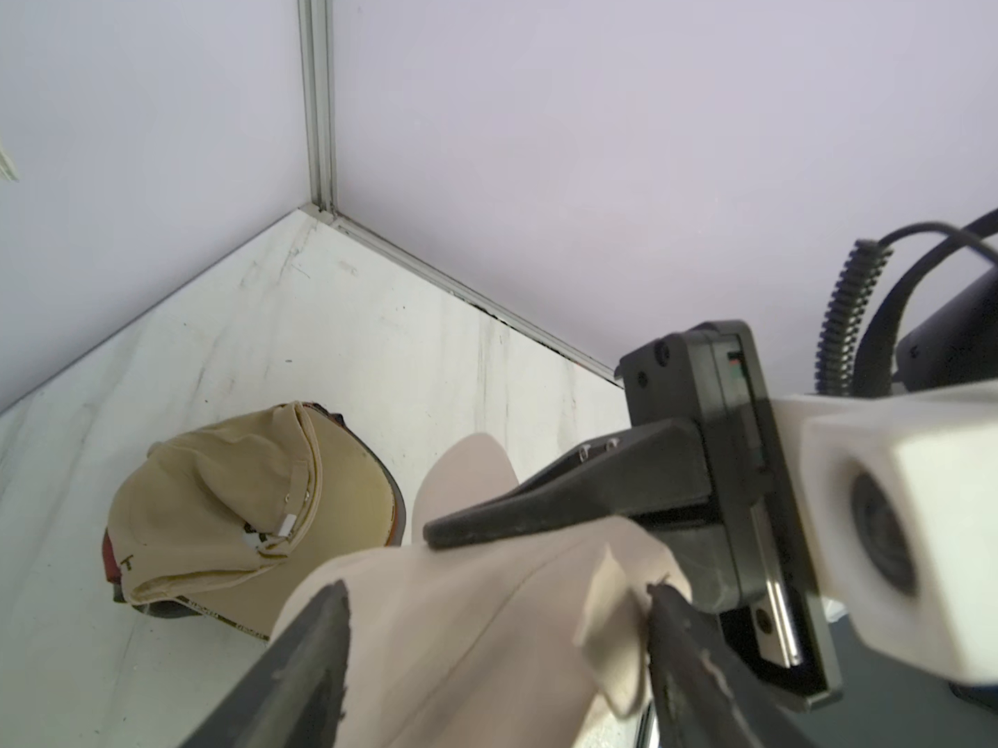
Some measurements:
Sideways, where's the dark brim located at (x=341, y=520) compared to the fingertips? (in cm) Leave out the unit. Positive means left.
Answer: +15.6
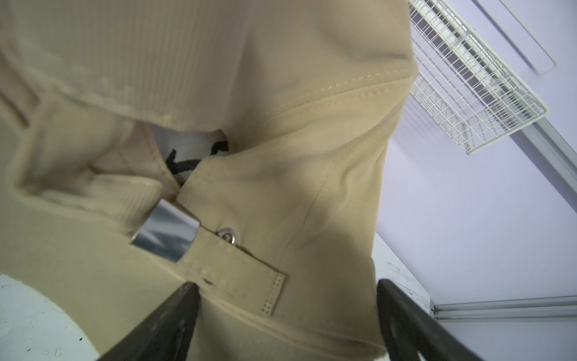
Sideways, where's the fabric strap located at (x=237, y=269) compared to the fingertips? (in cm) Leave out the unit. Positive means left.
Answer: +2.3
